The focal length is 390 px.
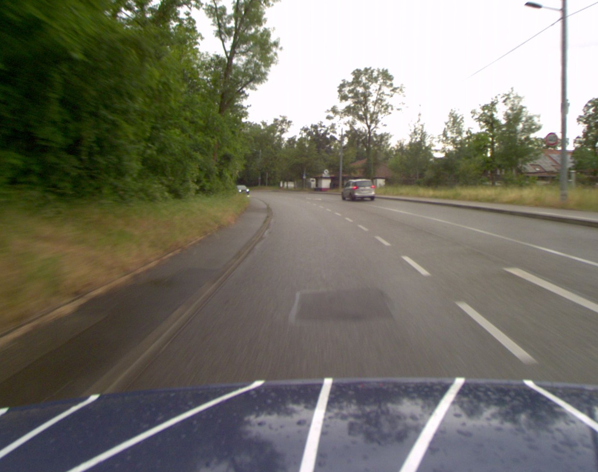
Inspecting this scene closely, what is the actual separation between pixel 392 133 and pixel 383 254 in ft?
148

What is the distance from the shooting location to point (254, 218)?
681 inches

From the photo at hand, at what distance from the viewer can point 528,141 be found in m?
27.0

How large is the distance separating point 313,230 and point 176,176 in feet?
18.1

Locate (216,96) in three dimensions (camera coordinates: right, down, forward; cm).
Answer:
(-457, -798, 2176)

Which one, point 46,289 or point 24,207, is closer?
point 46,289

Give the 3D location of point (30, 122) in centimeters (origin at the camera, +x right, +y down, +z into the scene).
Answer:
(-417, -181, 630)

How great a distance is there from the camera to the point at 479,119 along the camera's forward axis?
184 feet

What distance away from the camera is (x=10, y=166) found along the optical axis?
6.48m

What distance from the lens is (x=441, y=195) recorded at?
28406mm

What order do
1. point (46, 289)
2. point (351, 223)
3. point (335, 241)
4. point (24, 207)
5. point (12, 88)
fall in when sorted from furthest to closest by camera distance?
1. point (351, 223)
2. point (335, 241)
3. point (24, 207)
4. point (12, 88)
5. point (46, 289)

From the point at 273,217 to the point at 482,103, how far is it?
2057 inches

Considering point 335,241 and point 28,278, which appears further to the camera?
point 335,241

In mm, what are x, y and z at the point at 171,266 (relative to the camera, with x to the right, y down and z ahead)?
(-2353, 533, 7755)

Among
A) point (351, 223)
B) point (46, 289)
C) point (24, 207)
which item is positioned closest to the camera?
point (46, 289)

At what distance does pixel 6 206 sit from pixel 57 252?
4.85 ft

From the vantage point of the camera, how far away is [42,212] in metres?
8.10

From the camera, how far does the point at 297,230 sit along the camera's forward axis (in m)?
13.8

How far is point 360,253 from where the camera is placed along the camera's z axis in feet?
29.8

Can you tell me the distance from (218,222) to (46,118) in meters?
6.58

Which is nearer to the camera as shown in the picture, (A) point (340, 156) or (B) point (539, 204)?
(B) point (539, 204)

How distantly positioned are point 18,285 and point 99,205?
197 inches

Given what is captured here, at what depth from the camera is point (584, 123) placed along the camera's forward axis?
50.1m
